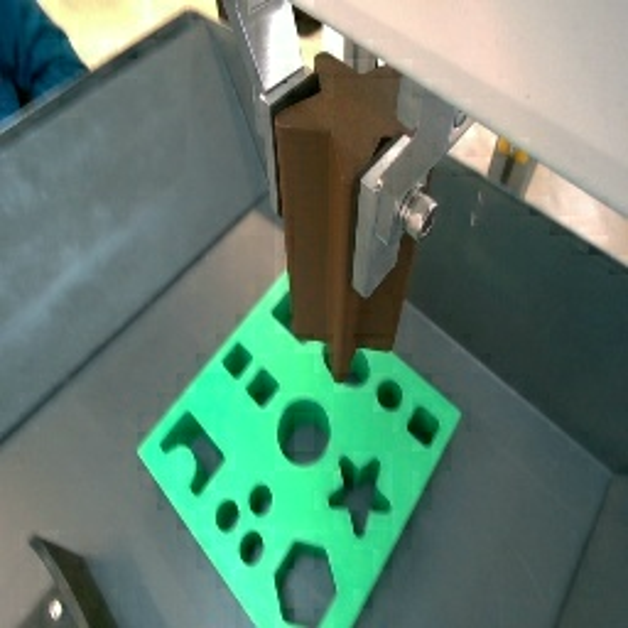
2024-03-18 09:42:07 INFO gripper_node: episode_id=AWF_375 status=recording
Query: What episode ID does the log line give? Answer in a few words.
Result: AWF_375
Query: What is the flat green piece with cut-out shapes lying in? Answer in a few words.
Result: A grey bin
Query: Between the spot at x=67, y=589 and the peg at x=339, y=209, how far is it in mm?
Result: 352
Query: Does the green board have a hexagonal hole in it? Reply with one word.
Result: Yes
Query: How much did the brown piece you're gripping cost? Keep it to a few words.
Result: Can't tell from the photo
